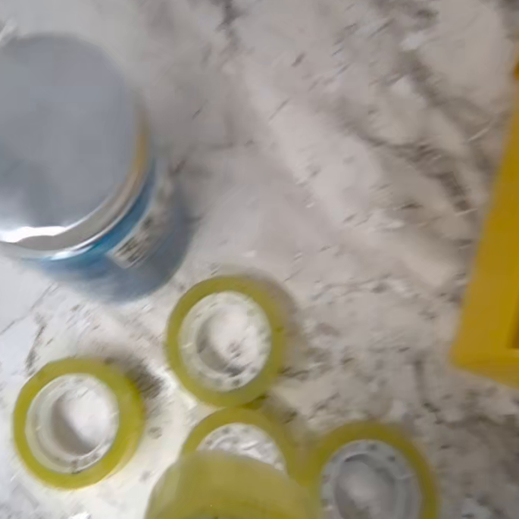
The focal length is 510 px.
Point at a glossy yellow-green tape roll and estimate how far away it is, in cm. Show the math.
Position in the image: (79, 407)
Edges: (13, 423), (142, 423)
Apparent size = 142 - 13 = 129 px
True size ≈ 5.0 cm
Distance from the camera = focal length × true size / apparent size = 510 × 5.0 / 129 = 19.8 cm
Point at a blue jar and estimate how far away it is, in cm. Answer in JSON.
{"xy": [58, 182], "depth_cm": 14.2}
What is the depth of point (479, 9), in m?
0.230
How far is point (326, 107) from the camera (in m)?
0.228
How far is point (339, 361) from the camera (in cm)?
20.8
